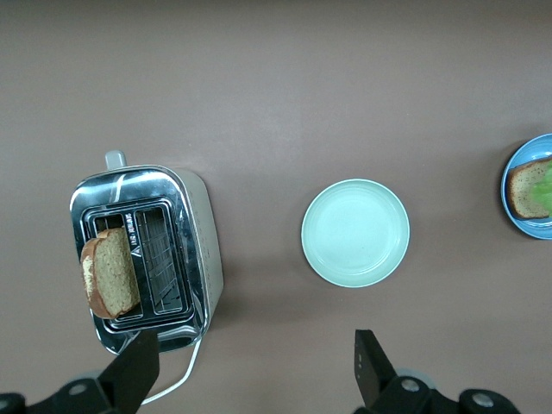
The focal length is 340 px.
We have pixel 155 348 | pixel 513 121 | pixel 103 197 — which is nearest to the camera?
pixel 155 348

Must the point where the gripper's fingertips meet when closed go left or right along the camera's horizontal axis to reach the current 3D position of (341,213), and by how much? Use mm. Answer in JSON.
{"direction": "right", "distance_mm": 125}

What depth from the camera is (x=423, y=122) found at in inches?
24.15

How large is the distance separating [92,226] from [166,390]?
1.259 ft

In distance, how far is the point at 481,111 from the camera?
61.7cm

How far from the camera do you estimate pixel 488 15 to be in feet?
1.975

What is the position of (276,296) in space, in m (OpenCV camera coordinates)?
(-0.004, 0.161, 0.630)

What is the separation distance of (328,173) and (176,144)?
0.915 feet

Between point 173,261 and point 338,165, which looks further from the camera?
point 338,165

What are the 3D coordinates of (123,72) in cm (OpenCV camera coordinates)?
(-27.2, -24.2, 58.1)

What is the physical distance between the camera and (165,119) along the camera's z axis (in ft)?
1.941

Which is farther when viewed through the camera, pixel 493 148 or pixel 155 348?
pixel 493 148

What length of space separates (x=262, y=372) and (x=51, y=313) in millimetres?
409

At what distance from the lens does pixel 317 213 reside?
24.06 inches

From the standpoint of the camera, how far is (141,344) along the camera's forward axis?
0.440 feet

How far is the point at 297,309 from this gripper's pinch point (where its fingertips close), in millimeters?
488

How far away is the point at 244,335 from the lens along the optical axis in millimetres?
634

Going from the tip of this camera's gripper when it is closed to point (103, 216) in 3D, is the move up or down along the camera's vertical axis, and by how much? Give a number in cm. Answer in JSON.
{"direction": "up", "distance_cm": 5.5}

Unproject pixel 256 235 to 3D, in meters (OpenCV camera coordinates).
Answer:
(-0.041, 0.045, 0.618)

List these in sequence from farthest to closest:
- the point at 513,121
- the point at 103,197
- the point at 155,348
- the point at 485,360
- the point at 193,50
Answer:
the point at 485,360 > the point at 513,121 > the point at 193,50 > the point at 103,197 > the point at 155,348

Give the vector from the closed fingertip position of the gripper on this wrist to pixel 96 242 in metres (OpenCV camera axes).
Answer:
(-0.205, -0.024, 0.227)

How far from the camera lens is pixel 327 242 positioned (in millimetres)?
618

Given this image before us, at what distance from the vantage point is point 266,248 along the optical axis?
0.621m

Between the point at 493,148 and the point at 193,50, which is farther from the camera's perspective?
the point at 493,148

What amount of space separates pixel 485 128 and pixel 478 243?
21.7 cm

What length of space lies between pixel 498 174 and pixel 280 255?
1.443 feet

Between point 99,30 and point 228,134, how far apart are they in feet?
0.927
